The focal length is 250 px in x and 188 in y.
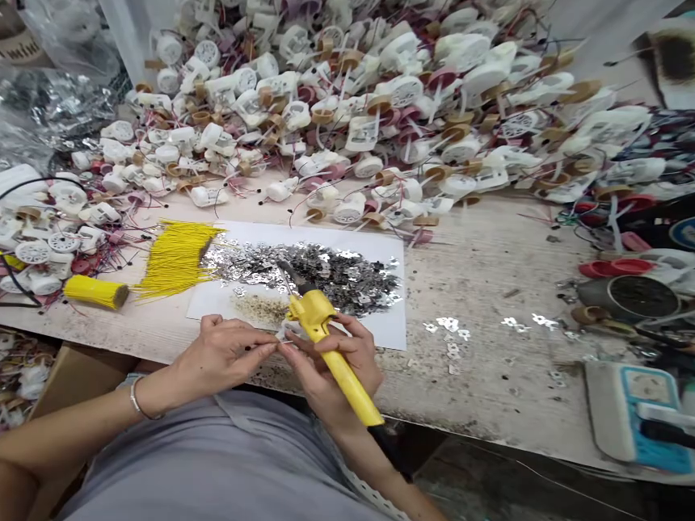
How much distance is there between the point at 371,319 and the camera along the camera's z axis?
1.251 feet

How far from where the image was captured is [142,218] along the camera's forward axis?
0.331 metres

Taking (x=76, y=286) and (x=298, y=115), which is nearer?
(x=76, y=286)

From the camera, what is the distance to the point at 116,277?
0.278m

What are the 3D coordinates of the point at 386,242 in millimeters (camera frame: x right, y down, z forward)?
(51, -36, 453)

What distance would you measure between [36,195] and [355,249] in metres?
0.528

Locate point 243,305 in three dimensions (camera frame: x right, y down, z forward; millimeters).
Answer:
(-130, 83, 330)

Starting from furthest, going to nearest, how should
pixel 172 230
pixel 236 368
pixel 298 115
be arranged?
pixel 298 115
pixel 172 230
pixel 236 368

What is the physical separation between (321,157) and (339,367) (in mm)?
376

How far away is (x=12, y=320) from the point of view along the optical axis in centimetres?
19.5

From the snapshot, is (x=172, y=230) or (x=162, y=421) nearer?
(x=162, y=421)

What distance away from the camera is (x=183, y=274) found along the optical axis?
12.23 inches

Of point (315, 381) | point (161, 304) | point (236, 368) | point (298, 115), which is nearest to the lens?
point (236, 368)

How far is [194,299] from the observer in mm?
307

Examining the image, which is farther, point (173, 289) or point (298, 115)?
point (298, 115)

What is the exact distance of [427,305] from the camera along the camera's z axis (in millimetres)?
424

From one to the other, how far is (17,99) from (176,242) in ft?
1.386

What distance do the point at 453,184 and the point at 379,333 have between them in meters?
0.288

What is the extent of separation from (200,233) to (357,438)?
35.8 cm

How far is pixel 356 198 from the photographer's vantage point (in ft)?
1.409

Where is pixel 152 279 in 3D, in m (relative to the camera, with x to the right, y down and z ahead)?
(-0.263, 0.034, 0.293)

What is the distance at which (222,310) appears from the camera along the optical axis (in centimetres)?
31.6

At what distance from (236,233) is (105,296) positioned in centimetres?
23.0
